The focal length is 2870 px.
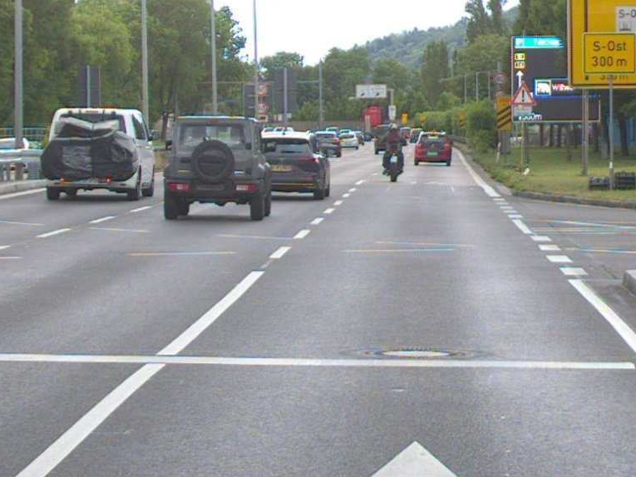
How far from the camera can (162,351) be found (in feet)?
64.6

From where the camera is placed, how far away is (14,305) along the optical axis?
81.0 feet

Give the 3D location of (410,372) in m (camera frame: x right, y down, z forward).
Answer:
(0.60, 0.86, 18.54)

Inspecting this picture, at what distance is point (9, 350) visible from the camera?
64.1 feet

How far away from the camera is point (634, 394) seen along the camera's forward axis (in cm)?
1689

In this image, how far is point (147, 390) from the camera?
1681 centimetres

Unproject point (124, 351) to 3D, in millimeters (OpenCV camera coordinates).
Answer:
(-1319, 767, 19726)

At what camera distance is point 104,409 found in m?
16.0

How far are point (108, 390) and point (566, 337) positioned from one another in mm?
5320

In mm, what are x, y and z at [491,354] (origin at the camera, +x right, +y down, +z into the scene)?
(1213, 803, 20060)

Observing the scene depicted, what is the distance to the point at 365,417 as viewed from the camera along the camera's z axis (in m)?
15.5

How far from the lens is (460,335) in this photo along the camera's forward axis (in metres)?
21.5

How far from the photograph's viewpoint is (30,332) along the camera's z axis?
21.3 metres
